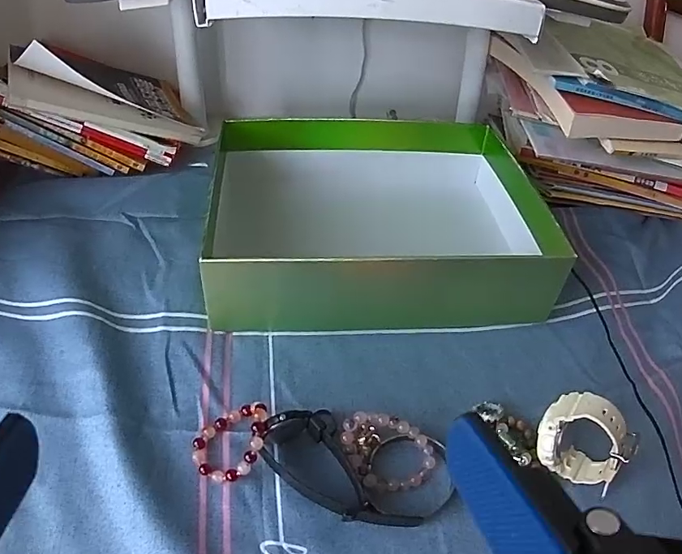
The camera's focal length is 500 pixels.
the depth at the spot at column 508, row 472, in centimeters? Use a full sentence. The depth of the spot at column 508, row 472 is 8.9 centimeters.
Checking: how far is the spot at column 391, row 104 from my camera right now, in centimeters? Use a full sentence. The spot at column 391, row 104 is at a depth of 67.3 centimeters.
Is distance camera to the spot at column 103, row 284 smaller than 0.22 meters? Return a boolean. False
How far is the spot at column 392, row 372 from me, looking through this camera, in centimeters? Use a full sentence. The spot at column 392, row 372 has a depth from the camera of 35.5 centimeters.
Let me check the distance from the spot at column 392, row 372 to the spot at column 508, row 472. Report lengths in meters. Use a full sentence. The 3D distance between the spot at column 392, row 372 and the spot at column 508, row 472 comes to 0.268 meters.
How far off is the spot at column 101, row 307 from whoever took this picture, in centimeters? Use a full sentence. Looking through the camera, the spot at column 101, row 307 is about 37.0 centimeters away.
